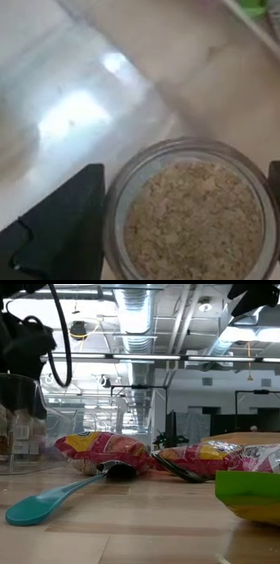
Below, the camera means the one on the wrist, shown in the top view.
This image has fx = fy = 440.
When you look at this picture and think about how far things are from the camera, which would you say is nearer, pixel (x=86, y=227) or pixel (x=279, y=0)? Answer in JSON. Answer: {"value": "pixel (x=86, y=227)"}
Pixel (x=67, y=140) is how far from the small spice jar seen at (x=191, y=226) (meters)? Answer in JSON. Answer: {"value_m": 0.099}
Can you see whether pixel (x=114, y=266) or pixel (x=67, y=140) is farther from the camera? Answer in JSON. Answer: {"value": "pixel (x=67, y=140)"}
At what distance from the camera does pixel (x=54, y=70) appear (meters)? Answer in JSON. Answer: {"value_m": 0.188}
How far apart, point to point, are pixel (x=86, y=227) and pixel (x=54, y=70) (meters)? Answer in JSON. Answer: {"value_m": 0.119}
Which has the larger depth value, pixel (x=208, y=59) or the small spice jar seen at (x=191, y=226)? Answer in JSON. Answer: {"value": "pixel (x=208, y=59)"}
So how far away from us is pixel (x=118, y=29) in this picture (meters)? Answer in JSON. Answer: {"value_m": 0.191}
